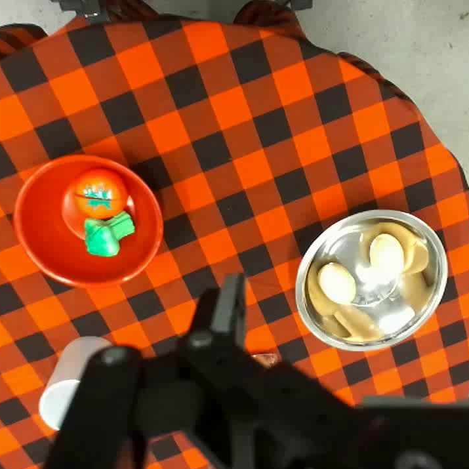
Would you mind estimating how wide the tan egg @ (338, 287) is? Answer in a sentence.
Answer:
From the image, the width of the tan egg @ (338, 287) is estimated at 4.4 centimetres.
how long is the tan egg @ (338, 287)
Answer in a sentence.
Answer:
The longest visible dimension of the tan egg @ (338, 287) is 6.2 centimetres.
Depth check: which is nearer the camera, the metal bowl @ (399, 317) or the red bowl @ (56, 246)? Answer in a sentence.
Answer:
Looking at the metal bowl @ (399, 317) and the red bowl @ (56, 246), what sits nearer the lens is the red bowl.
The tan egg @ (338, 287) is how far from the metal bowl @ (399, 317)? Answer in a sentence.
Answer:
The real-world distance between the metal bowl @ (399, 317) and the tan egg @ (338, 287) is approximately 11.3 centimetres.
